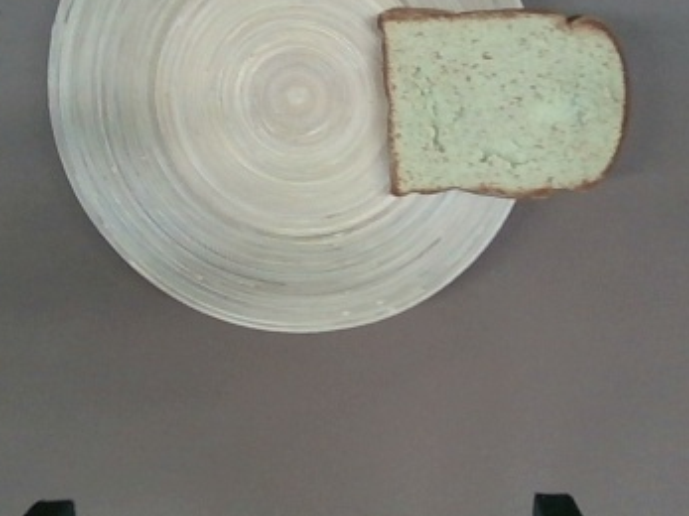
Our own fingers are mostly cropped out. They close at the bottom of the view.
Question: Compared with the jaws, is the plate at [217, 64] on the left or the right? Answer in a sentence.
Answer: For alignment with the plate at [217, 64], the direction of travel is left.

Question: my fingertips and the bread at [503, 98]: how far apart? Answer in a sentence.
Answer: The gap between the jaw tips and the bread at [503, 98] is about 0.340 metres.

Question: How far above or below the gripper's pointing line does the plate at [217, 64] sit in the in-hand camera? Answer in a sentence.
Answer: On the wrist cam picture, the plate at [217, 64] is away from where the fingers aim, vertically, by 0.133 metres up.

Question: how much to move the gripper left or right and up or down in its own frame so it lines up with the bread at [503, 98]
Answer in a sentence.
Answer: Aligning the claw with the bread at [503, 98] in gripper coordinates takes 0.097 metres right and 0.109 metres up.

